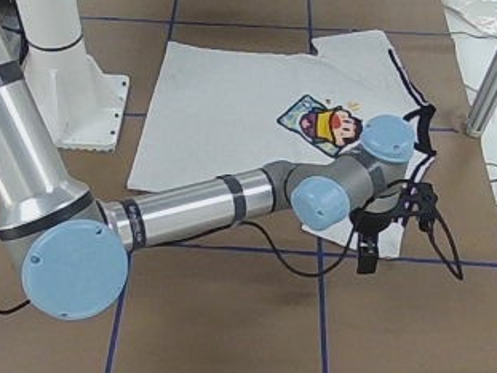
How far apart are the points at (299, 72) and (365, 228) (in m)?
0.744
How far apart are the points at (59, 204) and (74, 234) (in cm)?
3.7
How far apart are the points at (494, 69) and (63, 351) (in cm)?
108.7
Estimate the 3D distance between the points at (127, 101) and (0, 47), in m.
0.918
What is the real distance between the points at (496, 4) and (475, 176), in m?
0.927
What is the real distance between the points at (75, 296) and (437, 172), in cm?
102.2
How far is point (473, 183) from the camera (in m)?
1.351
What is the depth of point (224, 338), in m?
1.122
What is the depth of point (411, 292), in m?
1.185
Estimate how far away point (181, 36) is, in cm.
168.0
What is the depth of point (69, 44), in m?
1.277
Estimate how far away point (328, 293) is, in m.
1.181
